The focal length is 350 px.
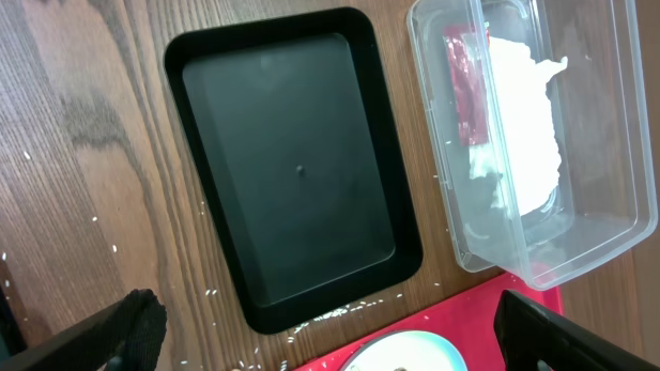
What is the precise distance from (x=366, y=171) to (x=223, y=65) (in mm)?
178

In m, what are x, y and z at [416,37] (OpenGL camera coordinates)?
(0.095, 0.163, -0.382)

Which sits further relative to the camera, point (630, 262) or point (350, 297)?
point (630, 262)

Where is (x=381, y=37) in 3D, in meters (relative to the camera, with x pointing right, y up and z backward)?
(0.055, 0.158, -0.371)

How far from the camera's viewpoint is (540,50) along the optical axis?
1.377ft

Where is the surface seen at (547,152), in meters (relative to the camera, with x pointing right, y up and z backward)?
(0.272, 0.042, -0.433)

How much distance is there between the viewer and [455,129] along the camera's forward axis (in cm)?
39.7

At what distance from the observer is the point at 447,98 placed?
39.1 centimetres

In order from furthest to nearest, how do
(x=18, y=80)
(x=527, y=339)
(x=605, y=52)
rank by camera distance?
(x=605, y=52), (x=18, y=80), (x=527, y=339)

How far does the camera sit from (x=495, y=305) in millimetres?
445

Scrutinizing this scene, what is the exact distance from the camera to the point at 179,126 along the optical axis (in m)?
0.32

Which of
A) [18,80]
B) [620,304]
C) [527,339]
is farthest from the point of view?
[620,304]

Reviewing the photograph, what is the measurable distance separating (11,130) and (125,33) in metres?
0.12

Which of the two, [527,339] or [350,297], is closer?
[527,339]

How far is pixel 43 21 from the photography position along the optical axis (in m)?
0.28

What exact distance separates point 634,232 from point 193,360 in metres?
0.48

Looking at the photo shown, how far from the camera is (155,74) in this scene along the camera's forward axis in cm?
30.7

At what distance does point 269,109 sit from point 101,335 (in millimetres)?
289

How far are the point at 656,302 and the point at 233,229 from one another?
2.178ft

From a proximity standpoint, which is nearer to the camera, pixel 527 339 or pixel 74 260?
pixel 527 339

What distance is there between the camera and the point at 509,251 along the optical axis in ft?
1.13

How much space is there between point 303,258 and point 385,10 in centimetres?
27.8

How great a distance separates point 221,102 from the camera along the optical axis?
326 mm
